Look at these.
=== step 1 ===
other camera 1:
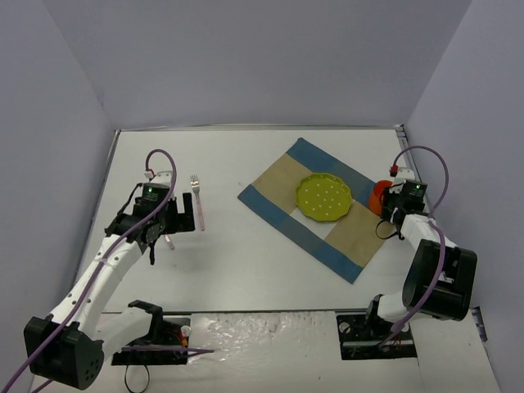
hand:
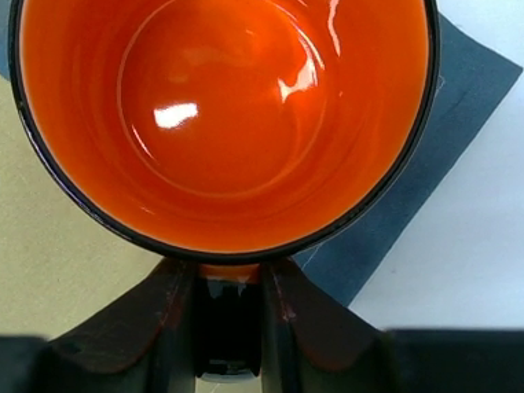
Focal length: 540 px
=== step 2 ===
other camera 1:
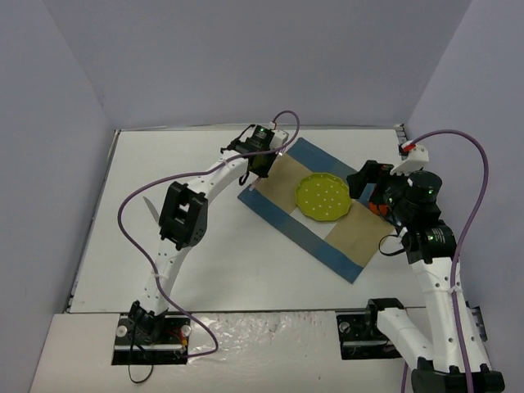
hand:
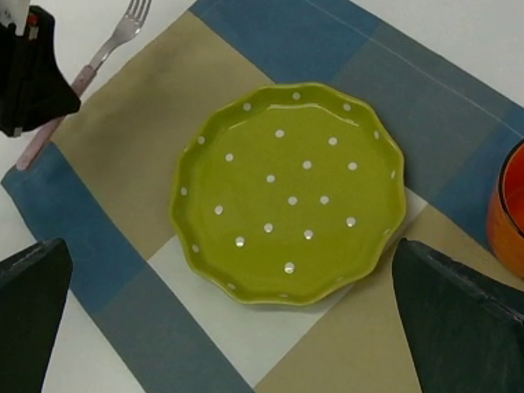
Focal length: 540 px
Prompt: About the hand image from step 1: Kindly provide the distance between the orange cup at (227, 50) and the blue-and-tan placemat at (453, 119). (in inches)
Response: 3.4

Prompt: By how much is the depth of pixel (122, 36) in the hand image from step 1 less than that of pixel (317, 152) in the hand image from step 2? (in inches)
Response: 12.1

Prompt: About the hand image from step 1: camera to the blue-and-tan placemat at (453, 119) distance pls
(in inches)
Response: 7.8

